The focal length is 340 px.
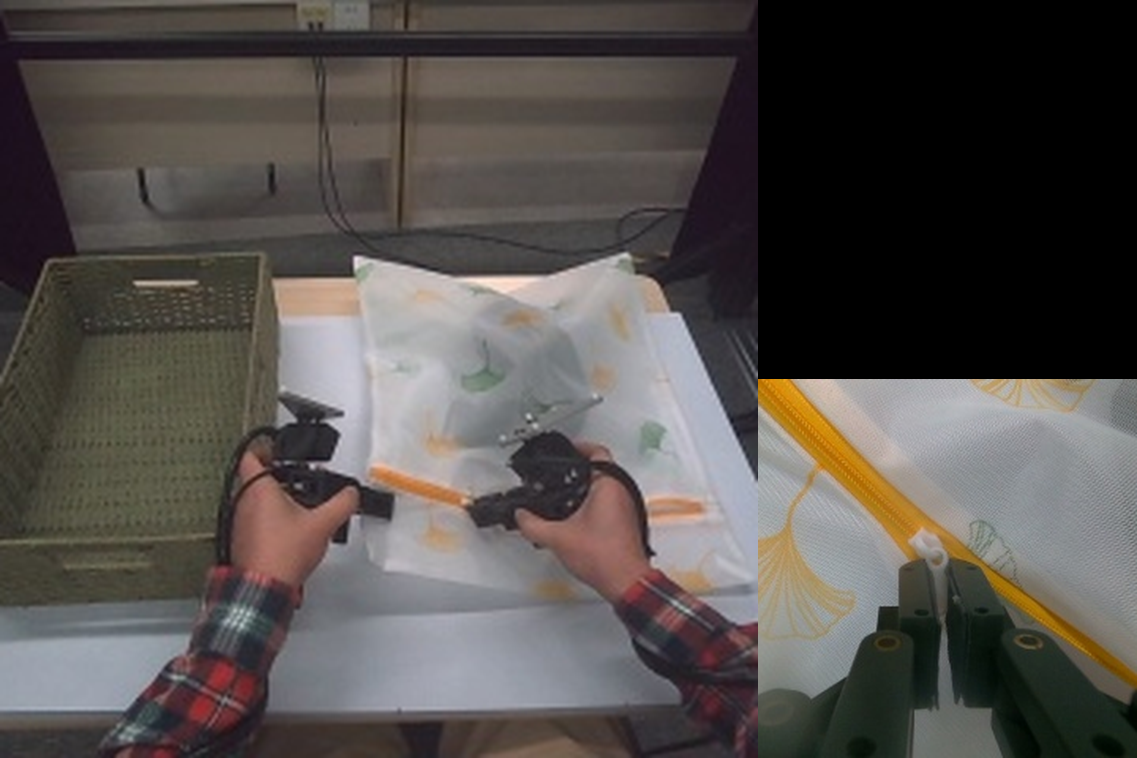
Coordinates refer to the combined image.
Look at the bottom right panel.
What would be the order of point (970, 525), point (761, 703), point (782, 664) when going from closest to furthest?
point (761, 703)
point (970, 525)
point (782, 664)

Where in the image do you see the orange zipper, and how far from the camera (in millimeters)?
(889,509), 121 millimeters

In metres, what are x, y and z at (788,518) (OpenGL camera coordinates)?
(-0.060, 0.019, -0.125)

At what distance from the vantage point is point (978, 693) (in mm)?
81

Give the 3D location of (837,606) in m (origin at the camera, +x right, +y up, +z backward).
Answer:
(-0.042, -0.015, -0.128)

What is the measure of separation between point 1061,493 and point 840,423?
8.6 centimetres

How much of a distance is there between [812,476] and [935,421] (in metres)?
0.051

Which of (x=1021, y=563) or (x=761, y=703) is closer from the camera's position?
(x=761, y=703)

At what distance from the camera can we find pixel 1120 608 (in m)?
0.133

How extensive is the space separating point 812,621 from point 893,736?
96mm

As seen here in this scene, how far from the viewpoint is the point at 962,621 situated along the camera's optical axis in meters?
0.081

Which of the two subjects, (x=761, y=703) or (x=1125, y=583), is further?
(x=1125, y=583)

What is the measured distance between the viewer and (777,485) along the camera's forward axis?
126 millimetres

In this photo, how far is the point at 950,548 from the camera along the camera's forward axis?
4.80 inches

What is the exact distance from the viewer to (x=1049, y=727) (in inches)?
2.09

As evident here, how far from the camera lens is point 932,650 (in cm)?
7.9

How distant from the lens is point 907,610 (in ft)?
0.259

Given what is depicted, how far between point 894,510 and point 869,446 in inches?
0.95
